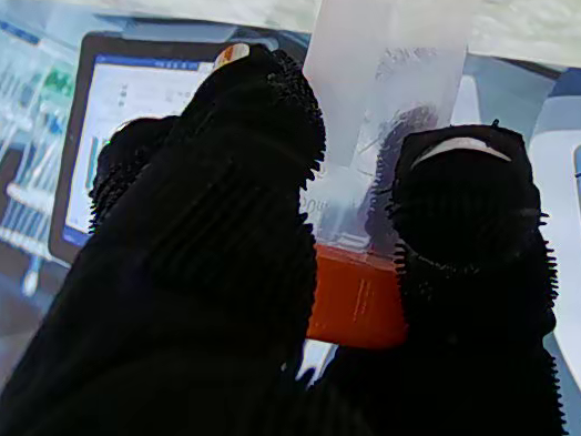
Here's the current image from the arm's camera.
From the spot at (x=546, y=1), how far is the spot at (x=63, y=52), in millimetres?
931 millimetres.
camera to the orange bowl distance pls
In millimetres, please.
Not in view.
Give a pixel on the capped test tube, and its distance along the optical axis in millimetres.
(x=401, y=2), 120 millimetres
